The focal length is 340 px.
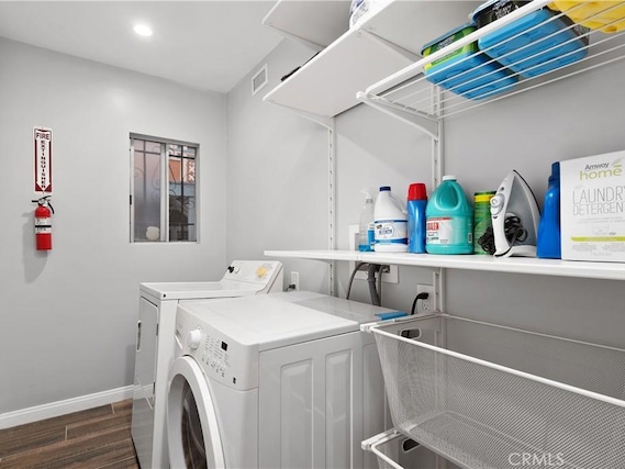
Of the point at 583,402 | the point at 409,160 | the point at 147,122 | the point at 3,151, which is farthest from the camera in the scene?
the point at 147,122

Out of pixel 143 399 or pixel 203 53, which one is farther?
pixel 203 53

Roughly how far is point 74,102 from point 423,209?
266 cm

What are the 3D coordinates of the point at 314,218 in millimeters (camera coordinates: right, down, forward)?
(10, -99, 2072)

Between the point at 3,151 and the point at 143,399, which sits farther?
the point at 3,151

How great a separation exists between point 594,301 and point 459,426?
520mm

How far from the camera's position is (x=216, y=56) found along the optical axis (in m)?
2.55

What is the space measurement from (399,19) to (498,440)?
118 cm

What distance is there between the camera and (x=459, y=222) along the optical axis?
1.13 metres

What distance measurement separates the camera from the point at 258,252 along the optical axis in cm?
267

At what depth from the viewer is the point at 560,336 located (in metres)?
1.06

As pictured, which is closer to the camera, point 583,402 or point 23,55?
point 583,402

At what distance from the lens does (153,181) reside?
299 cm

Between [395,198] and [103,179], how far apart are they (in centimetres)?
233

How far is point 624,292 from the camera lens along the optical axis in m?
0.94

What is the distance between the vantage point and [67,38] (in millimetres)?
2301

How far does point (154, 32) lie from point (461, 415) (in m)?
2.66

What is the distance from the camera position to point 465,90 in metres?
1.13

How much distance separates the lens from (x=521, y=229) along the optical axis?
3.26ft

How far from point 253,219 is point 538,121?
2052 millimetres

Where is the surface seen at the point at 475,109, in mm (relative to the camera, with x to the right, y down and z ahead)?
(587, -454, 1268)

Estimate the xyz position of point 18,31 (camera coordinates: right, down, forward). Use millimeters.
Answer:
(-1942, -1339, 2209)

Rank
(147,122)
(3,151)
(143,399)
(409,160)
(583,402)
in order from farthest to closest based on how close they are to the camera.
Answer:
(147,122) → (3,151) → (143,399) → (409,160) → (583,402)
